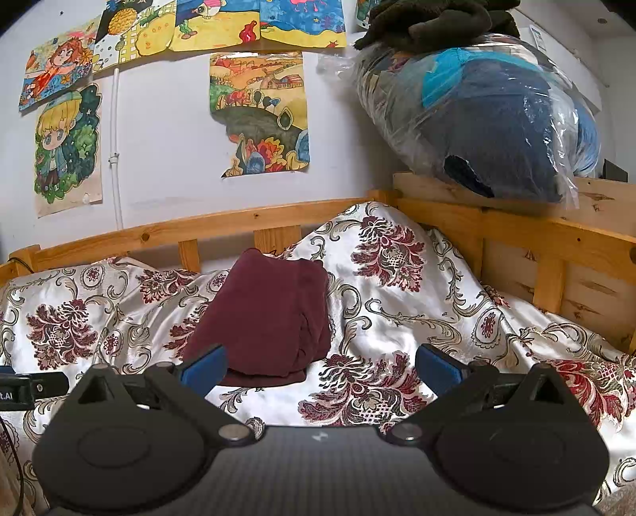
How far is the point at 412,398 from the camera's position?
309 mm

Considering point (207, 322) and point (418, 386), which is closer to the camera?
point (418, 386)

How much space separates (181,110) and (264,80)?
9.34 inches

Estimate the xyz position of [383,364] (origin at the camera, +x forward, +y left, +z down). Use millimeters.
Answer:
(372, -82, 118)

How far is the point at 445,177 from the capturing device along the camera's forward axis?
482 millimetres

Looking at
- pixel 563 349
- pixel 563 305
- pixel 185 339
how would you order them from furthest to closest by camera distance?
pixel 185 339 > pixel 563 305 > pixel 563 349

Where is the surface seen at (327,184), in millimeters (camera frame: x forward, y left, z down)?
(784, -16, -251)

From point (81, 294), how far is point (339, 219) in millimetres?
609

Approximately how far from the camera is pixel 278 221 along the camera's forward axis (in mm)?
705

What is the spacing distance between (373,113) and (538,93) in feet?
1.340

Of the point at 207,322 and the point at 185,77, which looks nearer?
the point at 207,322

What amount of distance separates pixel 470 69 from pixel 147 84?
0.765 metres

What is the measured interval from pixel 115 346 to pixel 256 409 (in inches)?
11.33

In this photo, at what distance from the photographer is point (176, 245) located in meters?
0.661

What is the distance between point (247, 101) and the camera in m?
0.661

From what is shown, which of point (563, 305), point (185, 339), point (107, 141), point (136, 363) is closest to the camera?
point (563, 305)

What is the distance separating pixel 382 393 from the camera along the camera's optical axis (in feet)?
1.096

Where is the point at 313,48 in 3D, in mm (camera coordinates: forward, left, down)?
(654, 22, -648)

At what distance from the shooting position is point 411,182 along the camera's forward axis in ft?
2.312

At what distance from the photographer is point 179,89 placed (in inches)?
23.56

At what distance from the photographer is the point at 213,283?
629mm

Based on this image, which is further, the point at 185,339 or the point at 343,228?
the point at 343,228

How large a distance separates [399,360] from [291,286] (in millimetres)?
234
